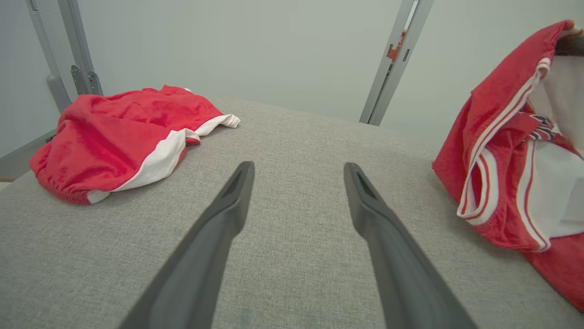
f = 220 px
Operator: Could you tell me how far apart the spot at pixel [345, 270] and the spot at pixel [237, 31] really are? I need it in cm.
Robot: 70.1 cm.
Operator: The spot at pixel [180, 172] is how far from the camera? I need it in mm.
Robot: 253 mm.
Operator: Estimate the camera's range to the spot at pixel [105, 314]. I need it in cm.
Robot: 14.5 cm.
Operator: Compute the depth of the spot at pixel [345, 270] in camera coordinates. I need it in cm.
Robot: 19.2 cm.
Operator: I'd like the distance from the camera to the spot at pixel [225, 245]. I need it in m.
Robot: 0.073 m.
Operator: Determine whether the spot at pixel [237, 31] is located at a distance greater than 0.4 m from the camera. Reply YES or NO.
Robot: YES.
